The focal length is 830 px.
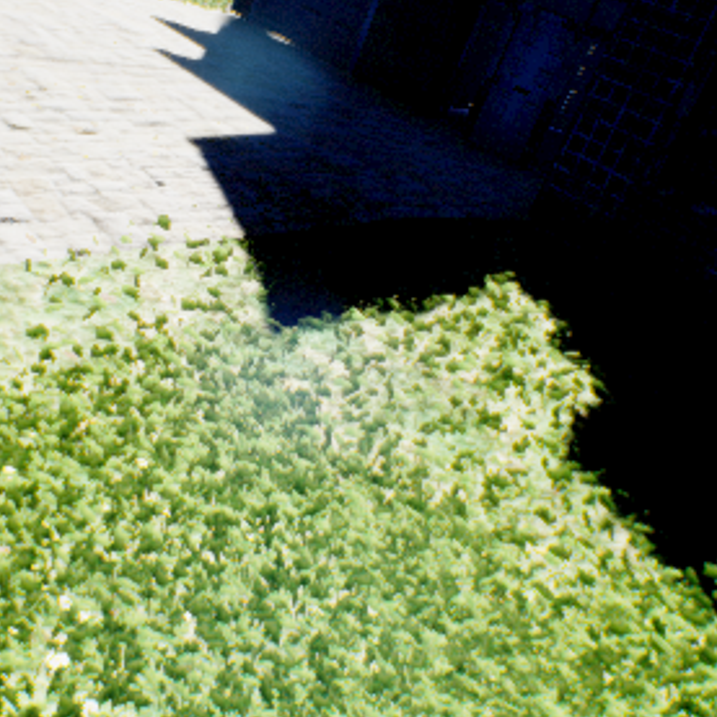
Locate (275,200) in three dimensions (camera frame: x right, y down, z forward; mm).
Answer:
(-819, -1565, 7955)

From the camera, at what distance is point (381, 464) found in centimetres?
545

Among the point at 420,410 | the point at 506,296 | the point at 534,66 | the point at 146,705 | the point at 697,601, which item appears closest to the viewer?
the point at 146,705

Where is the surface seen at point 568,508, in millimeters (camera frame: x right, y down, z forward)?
(1297, 890, 5706)

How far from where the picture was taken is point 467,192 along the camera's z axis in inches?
409

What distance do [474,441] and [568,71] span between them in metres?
8.44

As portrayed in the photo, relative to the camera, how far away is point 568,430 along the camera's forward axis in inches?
247

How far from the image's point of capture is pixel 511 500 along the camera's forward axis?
5.65m

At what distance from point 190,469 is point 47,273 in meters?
2.03

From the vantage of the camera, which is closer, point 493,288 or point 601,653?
point 601,653

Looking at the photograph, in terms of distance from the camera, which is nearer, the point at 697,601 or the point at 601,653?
the point at 601,653

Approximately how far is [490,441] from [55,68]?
6.98 meters

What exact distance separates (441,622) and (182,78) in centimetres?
826

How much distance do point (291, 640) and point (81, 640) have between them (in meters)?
0.95

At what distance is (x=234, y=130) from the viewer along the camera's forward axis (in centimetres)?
932

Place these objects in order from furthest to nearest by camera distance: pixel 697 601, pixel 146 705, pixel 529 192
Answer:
pixel 529 192
pixel 697 601
pixel 146 705

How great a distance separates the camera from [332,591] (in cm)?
442

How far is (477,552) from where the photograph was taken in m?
5.07

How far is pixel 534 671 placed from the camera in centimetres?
446

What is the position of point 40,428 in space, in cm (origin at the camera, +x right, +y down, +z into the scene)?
(-180, 38, 466)

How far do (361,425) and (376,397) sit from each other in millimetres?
429

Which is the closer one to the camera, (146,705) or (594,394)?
(146,705)

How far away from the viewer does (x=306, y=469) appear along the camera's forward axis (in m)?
5.15
